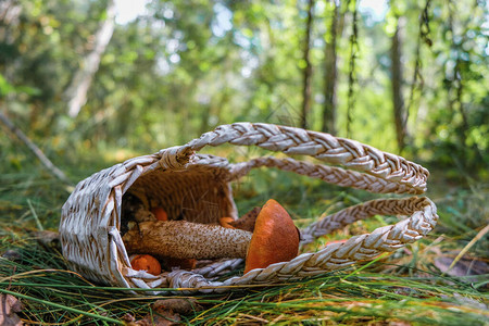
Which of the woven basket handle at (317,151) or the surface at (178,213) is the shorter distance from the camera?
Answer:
The woven basket handle at (317,151).
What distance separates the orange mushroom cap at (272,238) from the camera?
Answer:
About 39.6 cm.
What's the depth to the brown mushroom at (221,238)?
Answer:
About 44.7 cm.
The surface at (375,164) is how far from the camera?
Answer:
About 40.9 cm.
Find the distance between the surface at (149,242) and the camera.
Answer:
About 45.8 cm.
